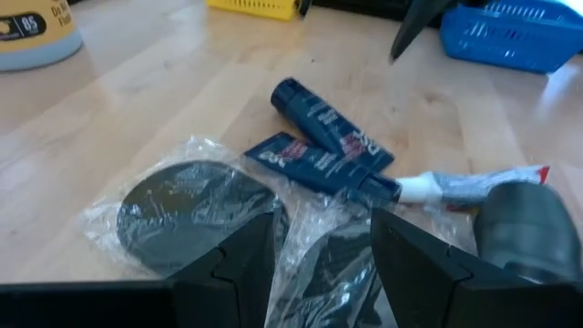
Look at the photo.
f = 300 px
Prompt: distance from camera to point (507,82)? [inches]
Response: About 13.1 in

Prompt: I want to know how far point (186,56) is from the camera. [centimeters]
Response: About 31.4 cm

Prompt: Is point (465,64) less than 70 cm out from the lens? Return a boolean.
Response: True

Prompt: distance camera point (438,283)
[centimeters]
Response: About 6.4 cm

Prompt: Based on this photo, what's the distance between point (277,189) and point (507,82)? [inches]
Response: About 12.4 in

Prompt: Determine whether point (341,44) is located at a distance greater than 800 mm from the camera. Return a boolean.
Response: False

